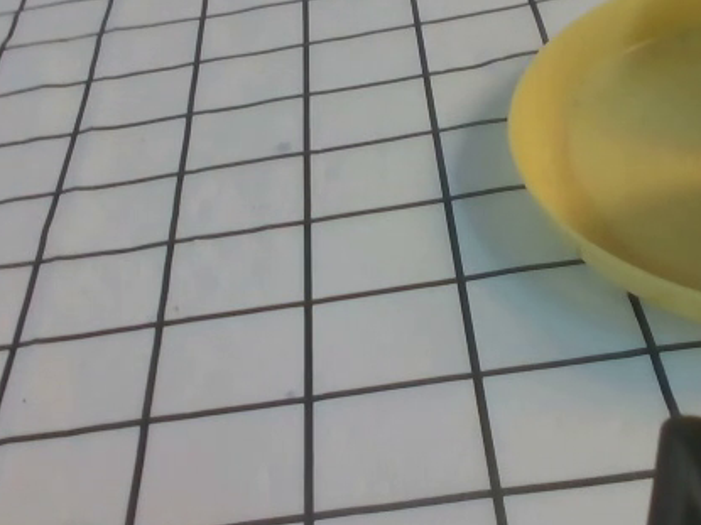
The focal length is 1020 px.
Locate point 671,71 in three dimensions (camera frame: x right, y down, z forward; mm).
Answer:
(115, -68, 369)

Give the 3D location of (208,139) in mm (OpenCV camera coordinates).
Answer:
(-57, -49, 407)

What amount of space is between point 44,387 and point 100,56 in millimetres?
204

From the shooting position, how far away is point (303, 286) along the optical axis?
13.12 inches

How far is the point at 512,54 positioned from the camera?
404 mm

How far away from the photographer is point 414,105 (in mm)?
394

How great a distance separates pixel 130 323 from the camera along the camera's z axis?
13.28 inches

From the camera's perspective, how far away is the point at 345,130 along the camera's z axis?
0.391m

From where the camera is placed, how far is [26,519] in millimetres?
287

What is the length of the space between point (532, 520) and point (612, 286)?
83 millimetres

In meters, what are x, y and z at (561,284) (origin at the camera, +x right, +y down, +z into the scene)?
(0.064, 0.007, 0.310)

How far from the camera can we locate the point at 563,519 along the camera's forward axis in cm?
25.2

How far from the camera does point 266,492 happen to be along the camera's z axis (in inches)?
10.88

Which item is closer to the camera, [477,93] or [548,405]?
[548,405]

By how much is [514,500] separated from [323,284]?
0.338 ft

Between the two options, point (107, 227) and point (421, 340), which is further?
point (107, 227)

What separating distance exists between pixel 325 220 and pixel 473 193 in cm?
5.2

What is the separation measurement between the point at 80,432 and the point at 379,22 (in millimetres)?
228

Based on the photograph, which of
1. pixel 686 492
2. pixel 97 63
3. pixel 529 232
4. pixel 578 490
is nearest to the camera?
pixel 686 492

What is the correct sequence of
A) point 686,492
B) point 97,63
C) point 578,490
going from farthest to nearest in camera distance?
1. point 97,63
2. point 578,490
3. point 686,492

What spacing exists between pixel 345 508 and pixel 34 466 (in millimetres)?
98

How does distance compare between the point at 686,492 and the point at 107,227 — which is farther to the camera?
the point at 107,227

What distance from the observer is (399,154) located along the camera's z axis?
14.70 inches
